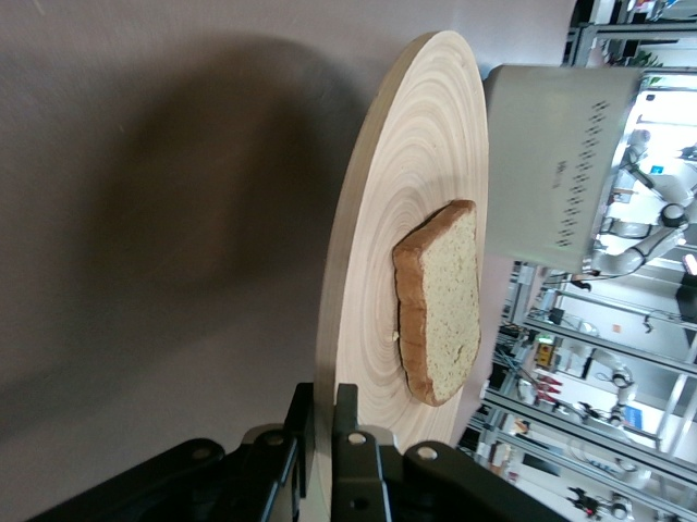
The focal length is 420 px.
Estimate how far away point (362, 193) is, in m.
0.145
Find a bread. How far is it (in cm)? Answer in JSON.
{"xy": [433, 260], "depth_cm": 25.0}
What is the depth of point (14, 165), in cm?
13.6
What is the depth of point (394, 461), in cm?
11.6
